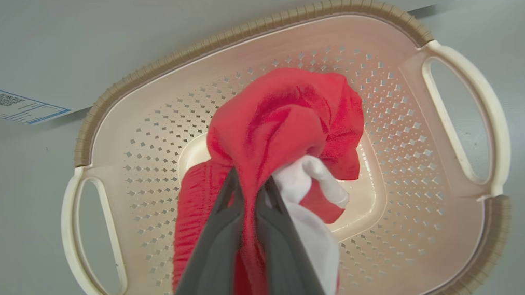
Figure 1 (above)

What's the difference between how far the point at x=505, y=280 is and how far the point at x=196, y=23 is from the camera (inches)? 5.4
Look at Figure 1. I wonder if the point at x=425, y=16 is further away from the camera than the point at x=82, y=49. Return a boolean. True
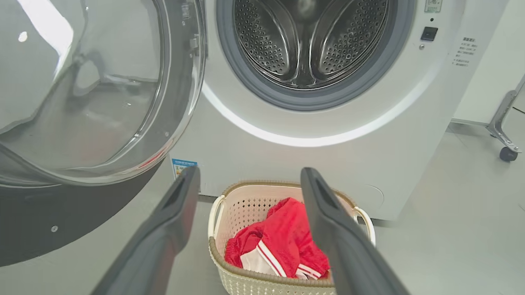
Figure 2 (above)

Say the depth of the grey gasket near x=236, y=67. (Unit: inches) 20.1
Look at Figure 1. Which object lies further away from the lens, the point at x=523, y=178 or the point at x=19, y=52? point at x=523, y=178
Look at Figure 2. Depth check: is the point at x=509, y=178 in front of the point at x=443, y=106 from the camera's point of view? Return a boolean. False
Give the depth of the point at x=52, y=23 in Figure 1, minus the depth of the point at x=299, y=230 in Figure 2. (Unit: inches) -13.3
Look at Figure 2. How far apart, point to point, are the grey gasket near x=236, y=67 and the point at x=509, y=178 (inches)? 41.9
